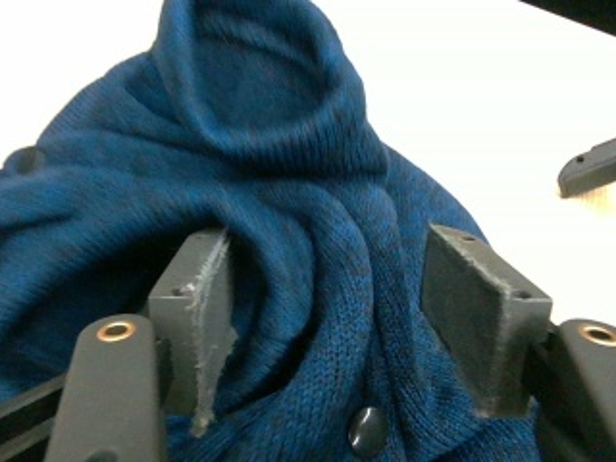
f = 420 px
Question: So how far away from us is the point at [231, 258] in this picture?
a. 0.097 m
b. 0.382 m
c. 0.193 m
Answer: a

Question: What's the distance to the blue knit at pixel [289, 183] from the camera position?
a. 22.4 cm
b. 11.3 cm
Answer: b

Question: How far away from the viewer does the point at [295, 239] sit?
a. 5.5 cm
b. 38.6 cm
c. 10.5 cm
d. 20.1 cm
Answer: c

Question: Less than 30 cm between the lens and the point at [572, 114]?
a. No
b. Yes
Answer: b

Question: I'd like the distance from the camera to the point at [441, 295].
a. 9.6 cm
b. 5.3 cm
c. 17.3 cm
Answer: a

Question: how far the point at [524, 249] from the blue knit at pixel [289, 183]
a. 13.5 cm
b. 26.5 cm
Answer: a

